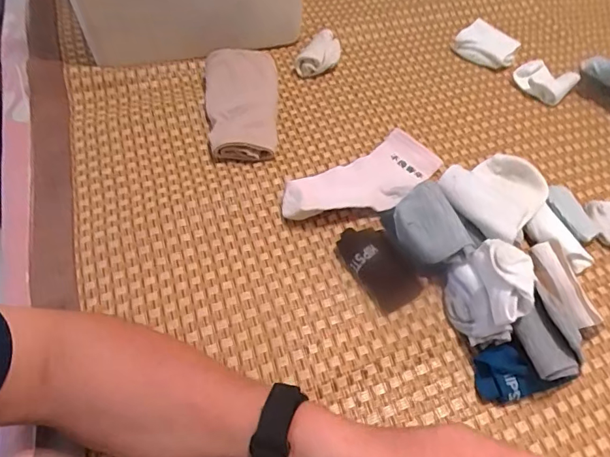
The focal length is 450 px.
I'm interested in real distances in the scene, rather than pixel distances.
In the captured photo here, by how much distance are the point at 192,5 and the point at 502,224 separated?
1.600 ft

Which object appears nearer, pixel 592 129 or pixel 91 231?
pixel 91 231

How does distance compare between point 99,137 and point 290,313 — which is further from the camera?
point 99,137

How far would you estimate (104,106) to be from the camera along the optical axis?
0.609 m

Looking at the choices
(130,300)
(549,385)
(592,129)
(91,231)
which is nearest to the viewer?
(549,385)

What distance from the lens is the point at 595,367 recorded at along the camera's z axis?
416 millimetres

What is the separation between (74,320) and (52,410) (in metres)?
0.067

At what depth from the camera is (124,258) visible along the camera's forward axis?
46.8 cm

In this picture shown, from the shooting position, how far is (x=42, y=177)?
53.8 centimetres

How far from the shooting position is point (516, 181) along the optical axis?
53.9 centimetres

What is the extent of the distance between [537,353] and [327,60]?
19.35 inches

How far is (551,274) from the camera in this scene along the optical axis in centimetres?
44.0

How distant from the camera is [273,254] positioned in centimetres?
47.4

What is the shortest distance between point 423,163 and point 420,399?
0.293 metres

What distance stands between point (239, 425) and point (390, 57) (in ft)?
1.995

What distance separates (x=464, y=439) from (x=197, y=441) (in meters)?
0.182

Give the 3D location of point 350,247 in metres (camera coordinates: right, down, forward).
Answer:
(0.048, 0.020, 0.472)

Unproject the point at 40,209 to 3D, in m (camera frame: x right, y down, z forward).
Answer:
(-0.308, -0.022, 0.523)

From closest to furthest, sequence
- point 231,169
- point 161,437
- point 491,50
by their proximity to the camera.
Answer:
point 161,437
point 231,169
point 491,50

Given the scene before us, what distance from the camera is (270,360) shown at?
0.405 meters

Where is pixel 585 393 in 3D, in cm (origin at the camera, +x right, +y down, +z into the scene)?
(25.0, 14.8, 39.9)

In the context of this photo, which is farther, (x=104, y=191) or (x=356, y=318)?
(x=104, y=191)

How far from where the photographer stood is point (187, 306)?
438 millimetres
